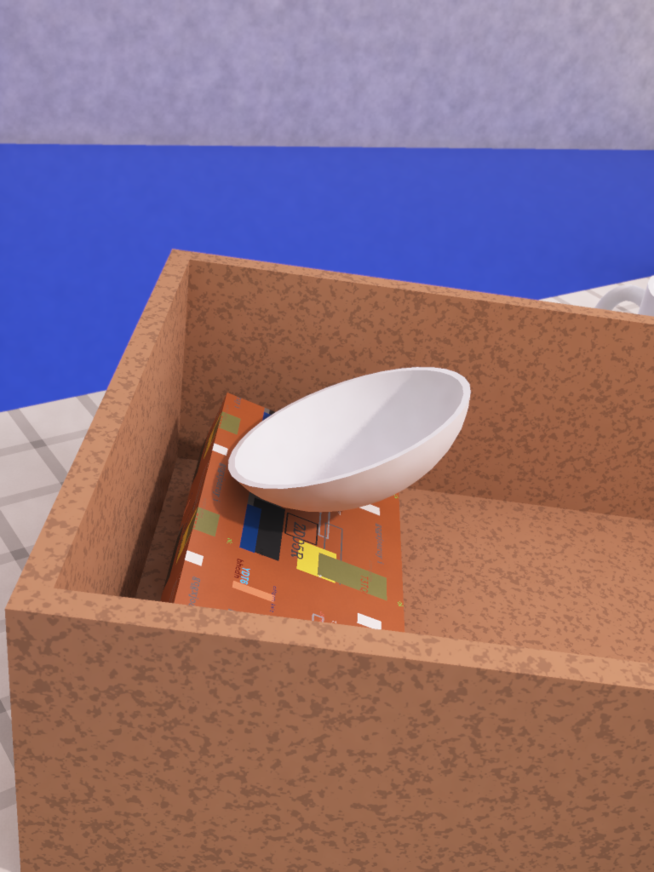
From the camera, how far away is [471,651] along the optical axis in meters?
0.269

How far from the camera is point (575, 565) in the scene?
0.500 metres

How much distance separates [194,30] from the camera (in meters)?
3.298

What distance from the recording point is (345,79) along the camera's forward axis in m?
3.610

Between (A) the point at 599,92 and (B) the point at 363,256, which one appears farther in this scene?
(A) the point at 599,92

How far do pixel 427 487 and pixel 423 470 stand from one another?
0.154 metres

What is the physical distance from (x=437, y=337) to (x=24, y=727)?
0.284 m

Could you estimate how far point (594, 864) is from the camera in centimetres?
30.9

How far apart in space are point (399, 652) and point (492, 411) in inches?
10.39

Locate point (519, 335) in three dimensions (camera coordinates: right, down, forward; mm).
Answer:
(97, -51, 486)

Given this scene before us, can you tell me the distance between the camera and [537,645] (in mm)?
446

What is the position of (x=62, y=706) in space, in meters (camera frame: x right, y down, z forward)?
(-0.076, 0.078, 0.279)

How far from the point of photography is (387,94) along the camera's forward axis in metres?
3.710

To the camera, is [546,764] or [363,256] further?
[363,256]

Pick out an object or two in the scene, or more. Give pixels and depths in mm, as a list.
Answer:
- bowl (353, 440): 456 mm

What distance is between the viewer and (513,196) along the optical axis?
351.7cm

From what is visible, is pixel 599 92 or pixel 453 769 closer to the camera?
pixel 453 769

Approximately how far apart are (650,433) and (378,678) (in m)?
0.299
